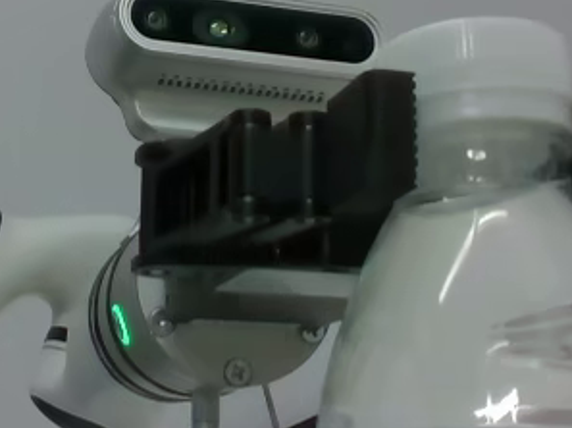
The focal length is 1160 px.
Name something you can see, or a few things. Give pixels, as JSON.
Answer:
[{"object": "bottle", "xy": [517, 411]}]

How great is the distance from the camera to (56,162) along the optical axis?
76.3 centimetres

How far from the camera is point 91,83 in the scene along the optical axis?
766 millimetres

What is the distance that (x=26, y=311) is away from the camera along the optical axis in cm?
76.8

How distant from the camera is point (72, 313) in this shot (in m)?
0.427

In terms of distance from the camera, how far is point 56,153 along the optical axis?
763 mm

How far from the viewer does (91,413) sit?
417mm

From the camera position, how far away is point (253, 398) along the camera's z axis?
0.829 m

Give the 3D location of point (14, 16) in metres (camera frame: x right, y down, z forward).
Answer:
(-0.177, -0.128, 0.747)

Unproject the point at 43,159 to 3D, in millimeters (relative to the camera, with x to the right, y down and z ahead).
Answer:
(-160, -36, 761)

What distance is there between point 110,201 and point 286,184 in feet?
1.815

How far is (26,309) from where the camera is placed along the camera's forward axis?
30.23 inches
